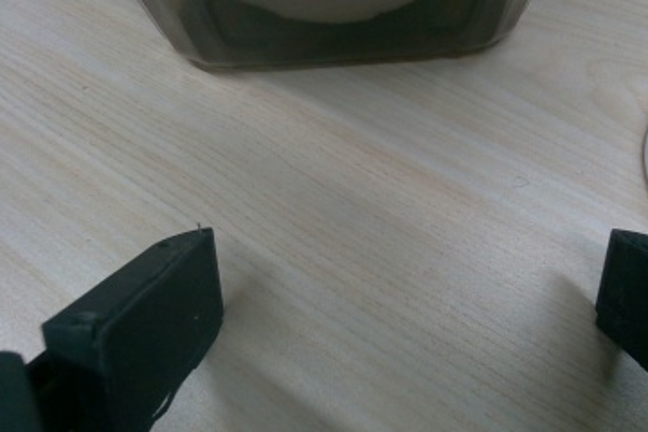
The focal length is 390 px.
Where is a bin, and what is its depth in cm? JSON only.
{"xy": [344, 42], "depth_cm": 12.4}
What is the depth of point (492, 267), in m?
0.10
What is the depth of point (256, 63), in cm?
12.9
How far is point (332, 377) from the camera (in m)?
0.09
